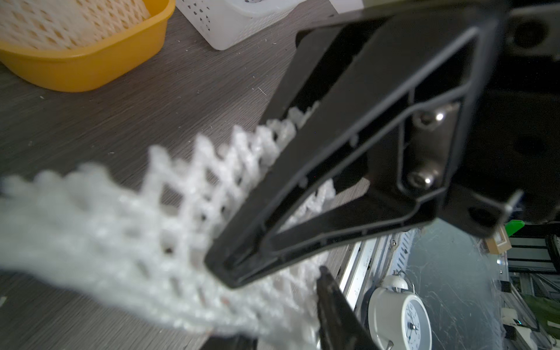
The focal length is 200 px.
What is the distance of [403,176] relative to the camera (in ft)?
0.214

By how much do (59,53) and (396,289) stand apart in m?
0.434

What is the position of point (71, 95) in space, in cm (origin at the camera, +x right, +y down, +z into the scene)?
(-20.9, -6.6, 19.1)

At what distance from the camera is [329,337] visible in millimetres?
63

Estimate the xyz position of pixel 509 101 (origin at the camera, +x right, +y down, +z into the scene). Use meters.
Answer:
(0.061, -0.017, 0.053)

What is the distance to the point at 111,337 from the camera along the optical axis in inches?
6.33

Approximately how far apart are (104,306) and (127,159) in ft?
0.398

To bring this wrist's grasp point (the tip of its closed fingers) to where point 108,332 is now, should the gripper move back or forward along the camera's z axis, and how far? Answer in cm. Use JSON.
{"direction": "forward", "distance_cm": 6.6}

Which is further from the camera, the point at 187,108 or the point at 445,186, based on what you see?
the point at 187,108

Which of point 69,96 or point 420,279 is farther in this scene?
point 420,279

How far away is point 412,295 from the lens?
277 millimetres

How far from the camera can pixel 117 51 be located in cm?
18.0

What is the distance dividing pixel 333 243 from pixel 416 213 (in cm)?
3.5

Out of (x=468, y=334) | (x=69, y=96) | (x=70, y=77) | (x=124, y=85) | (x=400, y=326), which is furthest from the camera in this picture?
(x=468, y=334)

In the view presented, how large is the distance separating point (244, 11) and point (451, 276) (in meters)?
0.611

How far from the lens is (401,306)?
26.2 cm

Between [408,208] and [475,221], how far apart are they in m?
0.023

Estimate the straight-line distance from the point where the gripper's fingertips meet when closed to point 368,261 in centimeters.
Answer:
29.1

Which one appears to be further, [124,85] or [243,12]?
[124,85]

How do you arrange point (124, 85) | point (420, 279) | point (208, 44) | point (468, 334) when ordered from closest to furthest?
point (124, 85) < point (208, 44) < point (420, 279) < point (468, 334)

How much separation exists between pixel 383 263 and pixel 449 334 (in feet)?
0.677

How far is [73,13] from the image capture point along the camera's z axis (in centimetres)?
16.3

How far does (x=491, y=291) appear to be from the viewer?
0.512 meters

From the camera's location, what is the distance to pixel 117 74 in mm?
205

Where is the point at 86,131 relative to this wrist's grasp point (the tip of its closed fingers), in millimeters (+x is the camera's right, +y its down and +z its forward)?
(-192, -84, 94)

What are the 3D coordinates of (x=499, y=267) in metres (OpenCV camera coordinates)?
(0.639, 0.277, 0.582)

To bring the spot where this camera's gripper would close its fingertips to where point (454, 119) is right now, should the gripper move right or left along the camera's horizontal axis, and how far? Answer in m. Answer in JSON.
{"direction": "right", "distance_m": 0.043}
